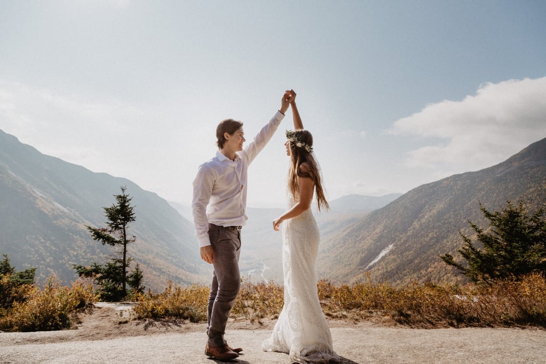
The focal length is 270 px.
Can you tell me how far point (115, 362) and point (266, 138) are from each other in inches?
122

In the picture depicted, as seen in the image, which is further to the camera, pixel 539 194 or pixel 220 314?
pixel 539 194

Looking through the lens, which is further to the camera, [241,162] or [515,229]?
[515,229]

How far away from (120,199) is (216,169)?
19095 mm

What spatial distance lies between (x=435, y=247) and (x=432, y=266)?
39.4 ft

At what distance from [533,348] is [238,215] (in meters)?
4.02

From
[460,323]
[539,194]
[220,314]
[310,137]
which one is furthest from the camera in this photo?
[539,194]

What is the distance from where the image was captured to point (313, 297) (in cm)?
334

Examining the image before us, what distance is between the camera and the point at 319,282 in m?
8.51

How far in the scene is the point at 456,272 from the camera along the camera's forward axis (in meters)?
49.8

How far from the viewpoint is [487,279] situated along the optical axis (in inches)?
424

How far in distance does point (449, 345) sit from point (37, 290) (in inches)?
368

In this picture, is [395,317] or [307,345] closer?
[307,345]

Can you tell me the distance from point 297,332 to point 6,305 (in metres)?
8.25

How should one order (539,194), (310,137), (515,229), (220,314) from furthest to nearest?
(539,194) > (515,229) > (310,137) > (220,314)

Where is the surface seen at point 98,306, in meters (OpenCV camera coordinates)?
(-4.81, 3.42, 7.57)

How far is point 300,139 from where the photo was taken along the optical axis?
11.4ft

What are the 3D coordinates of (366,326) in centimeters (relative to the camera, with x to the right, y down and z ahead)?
(184, 285, 541)

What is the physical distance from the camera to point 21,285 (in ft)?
28.8

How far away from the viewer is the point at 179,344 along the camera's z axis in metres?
3.79

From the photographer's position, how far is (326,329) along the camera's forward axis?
323 cm

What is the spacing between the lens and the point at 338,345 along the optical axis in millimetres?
3789

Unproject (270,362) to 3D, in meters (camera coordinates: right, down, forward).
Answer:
(-0.03, 1.95, 2.97)
